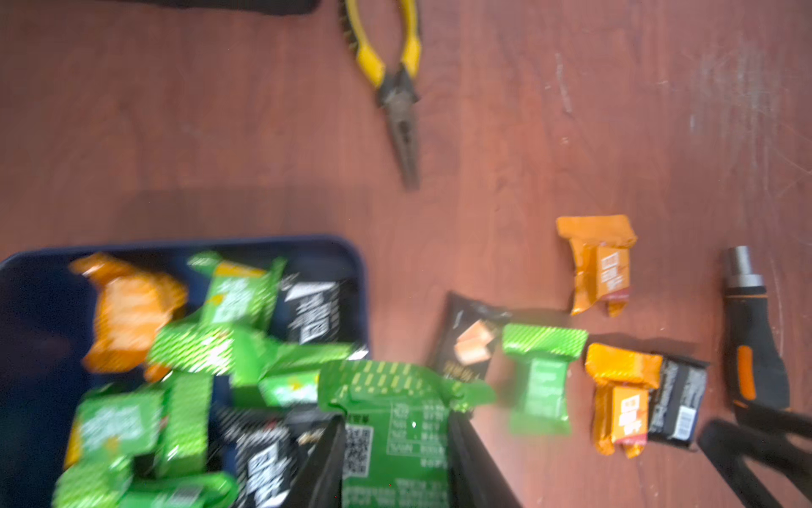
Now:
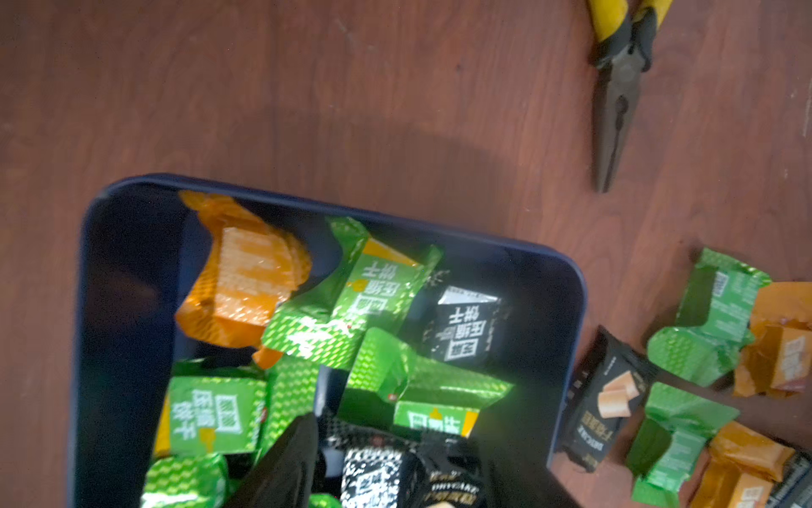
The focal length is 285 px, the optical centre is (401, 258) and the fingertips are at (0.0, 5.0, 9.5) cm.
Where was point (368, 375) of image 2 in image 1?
[246, 370]
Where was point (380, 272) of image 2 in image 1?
[233, 285]
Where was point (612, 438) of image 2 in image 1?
[481, 380]
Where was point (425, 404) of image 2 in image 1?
[286, 378]
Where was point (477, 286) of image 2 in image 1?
[319, 279]
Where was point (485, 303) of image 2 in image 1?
[325, 290]
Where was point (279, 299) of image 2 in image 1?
[158, 325]
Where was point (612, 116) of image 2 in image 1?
[399, 136]
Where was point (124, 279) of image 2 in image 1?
[37, 337]
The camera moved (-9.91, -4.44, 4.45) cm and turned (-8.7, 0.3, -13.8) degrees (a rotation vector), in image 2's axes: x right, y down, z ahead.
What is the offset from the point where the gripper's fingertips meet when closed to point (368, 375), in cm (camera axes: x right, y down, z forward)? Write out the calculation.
Match in image 1: (246, 370)
Lens distortion: small
Corrected for the turn = (246, 370) rotated by (8.7, -0.3, 13.8) degrees = (233, 285)
Parallax in x = 233 - 368 = -135 px
Pixels from centre = 233 - 401 = -168 px
Depth = (focal length * move right - pixels from centre * move ahead) / parallax = (285 * (-9.91) - (-168) * 4.45) / (-135) = (-2824.35 - (-747.6)) / (-135) = -2076.75 / (-135) = 15.4 cm
Right of the camera ~ -1.7 cm
Down from the camera ~ 5.9 cm
Offset = (right, down, depth) - fingertips = (-1.7, 5.9, 15.4) - (0.0, 5.0, 9.5) = (-1.7, 0.9, 5.9) cm
Between the fingers? no
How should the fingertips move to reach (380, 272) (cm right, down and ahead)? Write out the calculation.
Match in image 1: (233, 285)
Lens distortion: small
Corrected for the turn = (233, 285) rotated by (8.7, -0.3, 13.8) degrees = (233, 201)
Parallax in x = 233 - 380 = -147 px
Pixels from centre = 233 - 401 = -168 px
Depth = (focal length * move right - pixels from centre * move ahead) / parallax = (285 * (-9.91) - (-168) * 4.45) / (-147) = (-2824.35 - (-747.6)) / (-147) = -2076.75 / (-147) = 14.1 cm
Right of the camera = (x - centre x) * depth / focal length = (380 - 401) * 14.1 / 285 = -1.0 cm
Down from the camera = (y - centre y) * depth / focal length = (272 - 258) * 14.1 / 285 = 0.7 cm
Offset = (right, down, depth) - fingertips = (-1.0, 0.7, 14.1) - (0.0, 5.0, 9.5) = (-1.0, -4.3, 4.6) cm
Between the fingers? no
